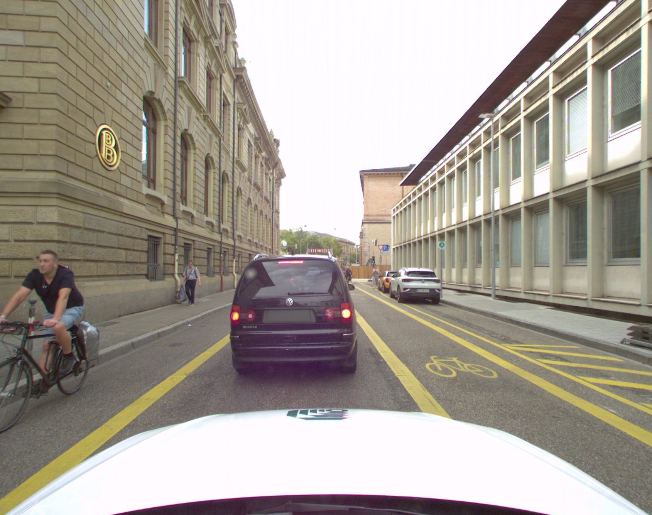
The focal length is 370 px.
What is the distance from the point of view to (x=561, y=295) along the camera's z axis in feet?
43.9

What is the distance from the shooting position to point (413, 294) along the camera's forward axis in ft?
54.1

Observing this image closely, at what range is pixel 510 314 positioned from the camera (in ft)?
39.3

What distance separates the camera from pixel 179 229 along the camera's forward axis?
1527 cm

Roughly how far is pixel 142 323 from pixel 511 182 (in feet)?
53.7

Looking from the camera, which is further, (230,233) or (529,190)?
(230,233)

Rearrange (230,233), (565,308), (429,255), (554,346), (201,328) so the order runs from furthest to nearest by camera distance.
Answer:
(429,255)
(230,233)
(565,308)
(201,328)
(554,346)

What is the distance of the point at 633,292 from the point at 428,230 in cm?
2088

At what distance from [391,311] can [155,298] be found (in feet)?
27.5

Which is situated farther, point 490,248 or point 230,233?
point 230,233

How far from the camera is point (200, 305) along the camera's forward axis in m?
14.7

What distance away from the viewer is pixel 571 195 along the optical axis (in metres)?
13.4

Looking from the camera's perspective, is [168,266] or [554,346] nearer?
[554,346]

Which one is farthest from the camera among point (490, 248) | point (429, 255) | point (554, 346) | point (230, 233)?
point (429, 255)

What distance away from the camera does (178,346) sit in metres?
7.64

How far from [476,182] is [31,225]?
67.2ft

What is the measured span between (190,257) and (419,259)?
70.6 feet

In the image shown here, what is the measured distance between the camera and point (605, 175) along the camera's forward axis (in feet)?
37.5

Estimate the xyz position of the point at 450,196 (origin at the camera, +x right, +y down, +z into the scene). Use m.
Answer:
(8.23, -4.03, 25.60)

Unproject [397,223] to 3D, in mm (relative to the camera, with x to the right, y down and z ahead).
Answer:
(8051, -3802, 43218)

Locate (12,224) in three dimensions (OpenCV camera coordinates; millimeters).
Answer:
(-6927, -715, 7994)

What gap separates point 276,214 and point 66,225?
137ft

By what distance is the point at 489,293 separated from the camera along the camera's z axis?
63.7ft
